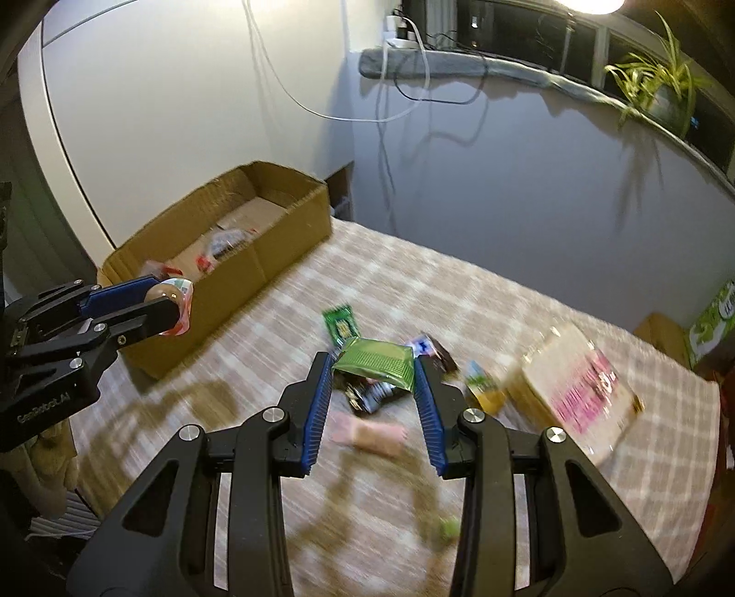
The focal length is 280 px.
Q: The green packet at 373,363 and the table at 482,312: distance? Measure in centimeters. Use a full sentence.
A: Between the green packet at 373,363 and the table at 482,312, the distance is 16.1 centimeters.
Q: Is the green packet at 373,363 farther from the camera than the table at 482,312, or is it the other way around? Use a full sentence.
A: Looking at the green packet at 373,363 and the table at 482,312, the one further back is the table.
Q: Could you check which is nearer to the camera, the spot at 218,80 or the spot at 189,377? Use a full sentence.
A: Of the spot at 218,80 and the spot at 189,377, the camera is closer to the spot at 189,377.
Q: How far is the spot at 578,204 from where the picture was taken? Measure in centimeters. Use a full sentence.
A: The depth of the spot at 578,204 is 48.6 centimeters.
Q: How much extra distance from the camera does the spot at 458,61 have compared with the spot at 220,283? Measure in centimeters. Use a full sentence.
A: Seen from the camera, the spot at 458,61 lies further off than the spot at 220,283 by about 19.9 centimeters.
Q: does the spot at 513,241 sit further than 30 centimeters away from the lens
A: yes
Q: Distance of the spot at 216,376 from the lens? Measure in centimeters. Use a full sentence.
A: The depth at the spot at 216,376 is 20.8 centimeters.
